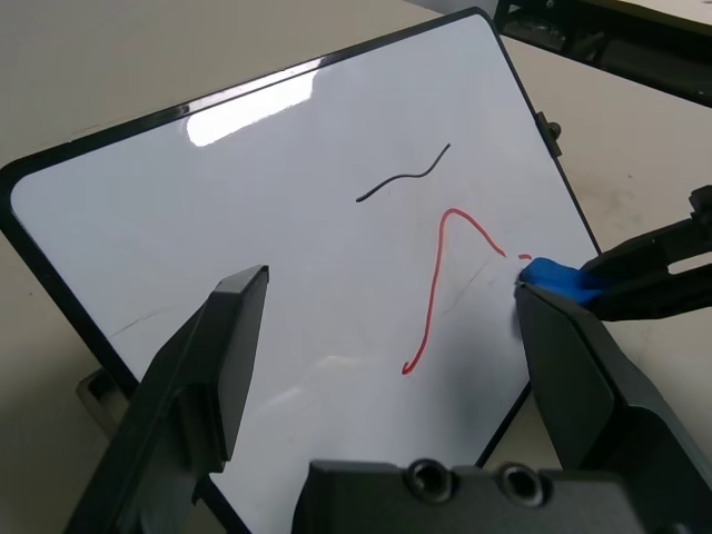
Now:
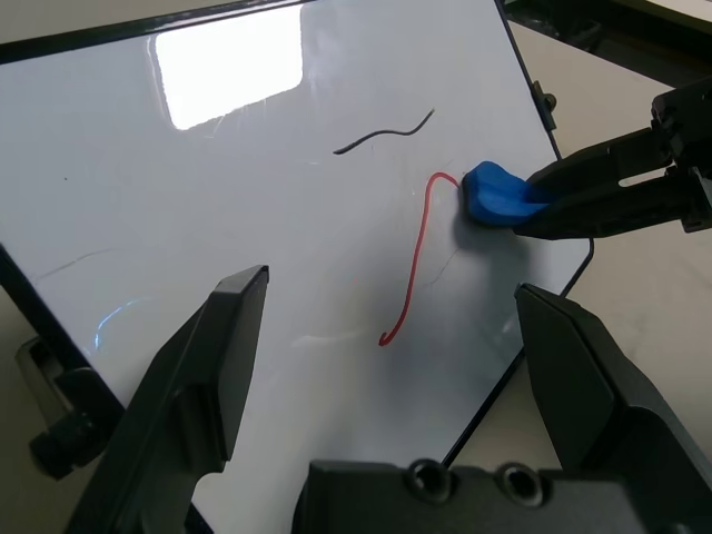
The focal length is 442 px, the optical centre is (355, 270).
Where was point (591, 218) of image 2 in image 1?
moved
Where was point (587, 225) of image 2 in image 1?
moved
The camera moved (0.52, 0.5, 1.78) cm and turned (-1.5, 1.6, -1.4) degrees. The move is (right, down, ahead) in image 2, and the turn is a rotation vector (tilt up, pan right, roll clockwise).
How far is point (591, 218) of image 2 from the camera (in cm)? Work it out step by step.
Same point in image 1: it moved, so can't triangulate
Depth ≈ 20.4 cm
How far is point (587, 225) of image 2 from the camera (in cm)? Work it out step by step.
Same point in image 1: it moved, so can't triangulate
Depth ≈ 20.5 cm
